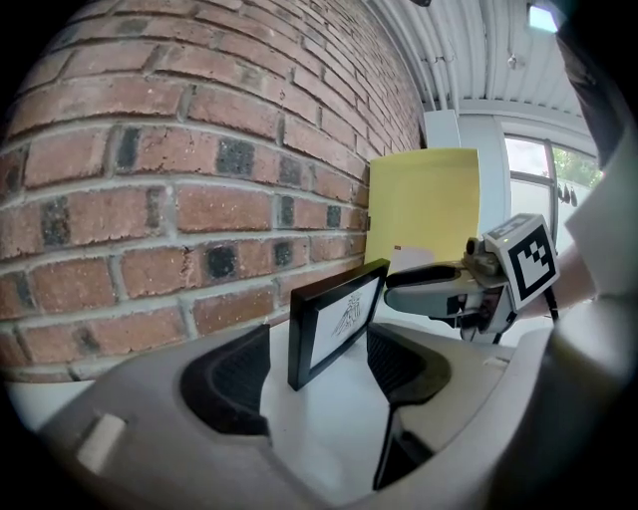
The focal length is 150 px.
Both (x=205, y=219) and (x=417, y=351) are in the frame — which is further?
(x=205, y=219)

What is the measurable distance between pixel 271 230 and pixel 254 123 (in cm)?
13.8

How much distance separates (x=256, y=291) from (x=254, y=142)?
0.19 m

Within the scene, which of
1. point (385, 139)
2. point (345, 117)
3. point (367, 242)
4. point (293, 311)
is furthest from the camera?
point (385, 139)

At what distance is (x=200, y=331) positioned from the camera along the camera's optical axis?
137mm

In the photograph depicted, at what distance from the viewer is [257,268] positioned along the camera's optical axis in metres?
0.18

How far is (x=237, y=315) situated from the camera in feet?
0.56

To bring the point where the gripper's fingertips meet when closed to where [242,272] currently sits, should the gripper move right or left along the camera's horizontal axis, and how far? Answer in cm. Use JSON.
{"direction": "left", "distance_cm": 9.9}

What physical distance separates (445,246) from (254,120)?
1.198 ft

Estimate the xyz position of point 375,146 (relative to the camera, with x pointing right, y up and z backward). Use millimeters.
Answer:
(159, 303, -357)

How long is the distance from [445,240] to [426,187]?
0.11 meters

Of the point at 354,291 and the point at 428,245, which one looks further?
the point at 428,245

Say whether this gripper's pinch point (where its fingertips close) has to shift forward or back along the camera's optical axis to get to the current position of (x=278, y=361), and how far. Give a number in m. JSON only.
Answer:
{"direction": "forward", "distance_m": 0.041}

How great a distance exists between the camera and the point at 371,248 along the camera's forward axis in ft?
1.19

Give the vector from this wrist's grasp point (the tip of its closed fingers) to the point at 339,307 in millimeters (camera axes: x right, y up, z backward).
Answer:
(8, 12, -2)

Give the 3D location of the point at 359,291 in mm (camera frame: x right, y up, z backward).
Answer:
(35, -32, -124)

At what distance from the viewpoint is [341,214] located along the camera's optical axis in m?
0.29

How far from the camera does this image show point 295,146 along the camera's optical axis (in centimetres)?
18.7

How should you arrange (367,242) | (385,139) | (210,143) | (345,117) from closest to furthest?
(210,143) → (345,117) → (367,242) → (385,139)

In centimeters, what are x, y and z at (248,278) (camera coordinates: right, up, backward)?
(-8.7, -3.0, -17.5)

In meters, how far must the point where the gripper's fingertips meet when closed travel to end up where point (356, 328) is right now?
0.09

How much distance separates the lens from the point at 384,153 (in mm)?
405

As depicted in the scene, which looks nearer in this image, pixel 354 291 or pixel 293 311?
pixel 293 311

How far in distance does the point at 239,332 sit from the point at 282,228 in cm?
15.2

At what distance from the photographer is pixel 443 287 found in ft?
0.40

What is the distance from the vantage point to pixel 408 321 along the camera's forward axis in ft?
0.76

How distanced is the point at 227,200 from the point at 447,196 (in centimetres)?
35.1
